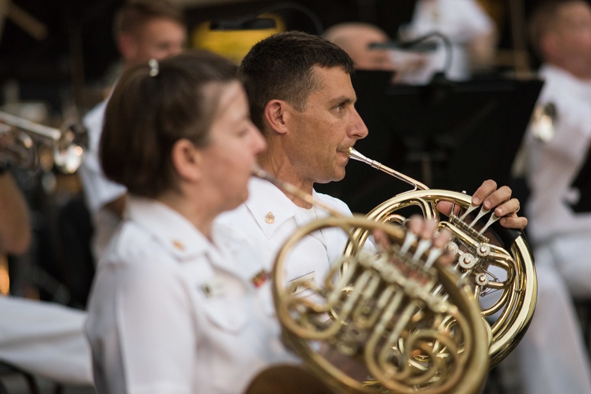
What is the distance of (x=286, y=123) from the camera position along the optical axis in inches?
156

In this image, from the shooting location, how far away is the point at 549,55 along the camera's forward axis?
8.49m

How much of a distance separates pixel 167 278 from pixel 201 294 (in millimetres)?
117

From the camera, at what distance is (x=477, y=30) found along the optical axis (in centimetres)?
1130

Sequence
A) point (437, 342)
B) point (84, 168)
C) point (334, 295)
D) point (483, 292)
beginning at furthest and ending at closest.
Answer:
point (84, 168) > point (483, 292) > point (437, 342) > point (334, 295)

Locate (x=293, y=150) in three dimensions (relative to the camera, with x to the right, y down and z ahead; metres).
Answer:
(-0.01, -0.13, 3.98)

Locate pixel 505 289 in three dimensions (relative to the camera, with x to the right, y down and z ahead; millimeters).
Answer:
(538, 238, 3748)

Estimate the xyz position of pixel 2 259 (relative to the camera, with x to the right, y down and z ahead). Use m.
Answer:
(-1.72, 0.37, 8.59)

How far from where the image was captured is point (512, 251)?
3715 millimetres

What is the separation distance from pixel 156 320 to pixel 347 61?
1.52 meters

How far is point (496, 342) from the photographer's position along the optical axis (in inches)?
141

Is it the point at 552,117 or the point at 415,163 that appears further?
the point at 552,117

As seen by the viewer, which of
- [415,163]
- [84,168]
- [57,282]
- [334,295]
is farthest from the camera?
[57,282]

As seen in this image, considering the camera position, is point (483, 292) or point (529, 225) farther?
point (529, 225)

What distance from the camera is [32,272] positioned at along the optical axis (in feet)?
32.2

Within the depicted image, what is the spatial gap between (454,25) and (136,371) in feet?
28.6

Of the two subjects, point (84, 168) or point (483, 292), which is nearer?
point (483, 292)

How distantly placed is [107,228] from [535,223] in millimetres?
2366

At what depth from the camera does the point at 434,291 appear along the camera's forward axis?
351cm

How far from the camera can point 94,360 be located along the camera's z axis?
296 centimetres

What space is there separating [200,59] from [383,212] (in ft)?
3.01

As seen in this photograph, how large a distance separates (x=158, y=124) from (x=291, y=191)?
0.34 meters

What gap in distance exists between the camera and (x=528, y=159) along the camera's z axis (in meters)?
7.94
